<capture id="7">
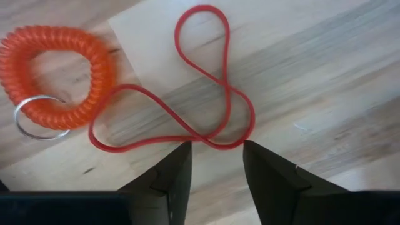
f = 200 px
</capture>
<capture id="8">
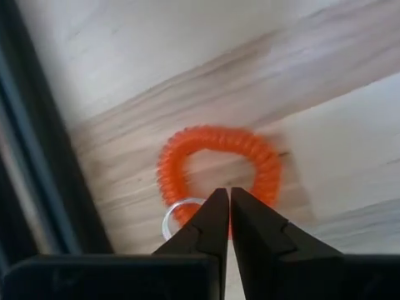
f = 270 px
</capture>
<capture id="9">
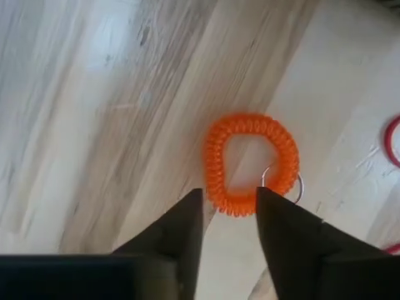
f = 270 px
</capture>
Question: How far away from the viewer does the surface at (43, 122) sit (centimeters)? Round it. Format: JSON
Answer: {"result_cm": 13}

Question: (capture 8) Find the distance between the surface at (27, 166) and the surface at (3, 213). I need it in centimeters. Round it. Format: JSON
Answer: {"result_cm": 4}

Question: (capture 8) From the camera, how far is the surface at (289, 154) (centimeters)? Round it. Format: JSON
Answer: {"result_cm": 11}

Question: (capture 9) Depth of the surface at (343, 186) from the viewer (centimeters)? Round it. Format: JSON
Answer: {"result_cm": 15}

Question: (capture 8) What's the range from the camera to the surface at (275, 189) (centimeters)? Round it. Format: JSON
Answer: {"result_cm": 11}

